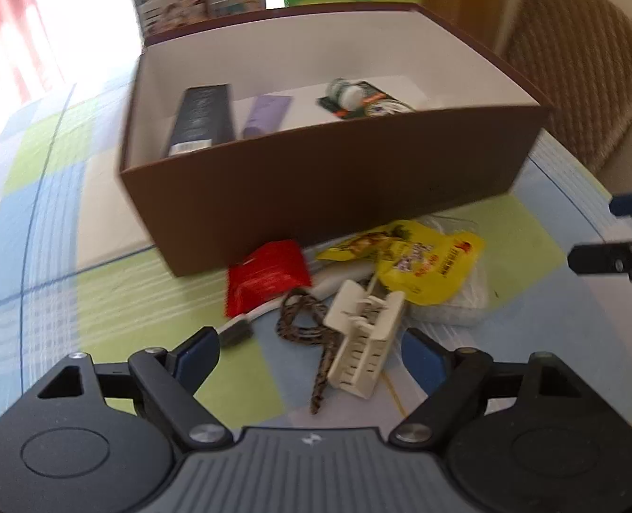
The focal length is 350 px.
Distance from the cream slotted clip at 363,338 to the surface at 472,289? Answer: 9.4 centimeters
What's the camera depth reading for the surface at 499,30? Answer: 79.0 centimeters
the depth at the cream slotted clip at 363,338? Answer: 20.9 centimeters
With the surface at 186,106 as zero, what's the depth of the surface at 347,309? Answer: -5.7 centimeters
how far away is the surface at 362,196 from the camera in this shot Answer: 25.7 centimeters
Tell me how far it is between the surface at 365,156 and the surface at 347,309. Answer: 9.9 centimeters
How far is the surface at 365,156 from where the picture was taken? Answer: 22.2 centimeters
